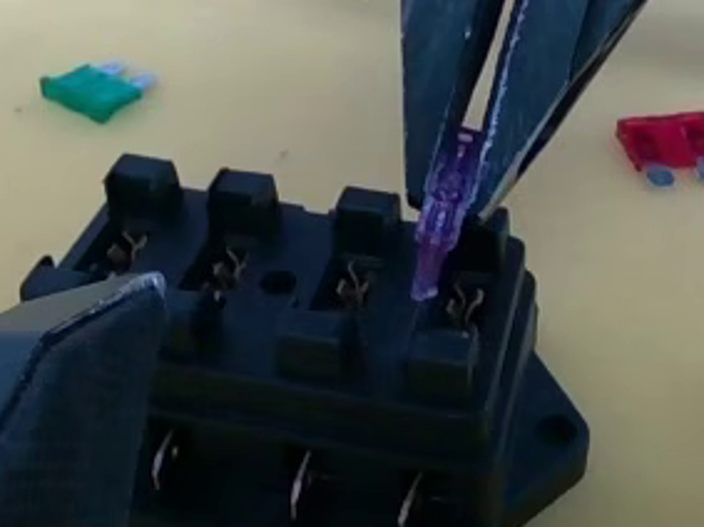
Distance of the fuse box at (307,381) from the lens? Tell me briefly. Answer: Maybe 12.4 cm.
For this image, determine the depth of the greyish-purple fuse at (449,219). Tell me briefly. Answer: Somewhere near 12.3 cm.
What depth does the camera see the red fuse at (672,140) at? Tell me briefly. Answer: Approximately 20.3 cm.
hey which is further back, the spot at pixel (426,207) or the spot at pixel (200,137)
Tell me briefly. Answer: The spot at pixel (200,137) is further away.
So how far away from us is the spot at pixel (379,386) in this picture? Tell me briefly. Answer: The spot at pixel (379,386) sits about 12.2 cm away.
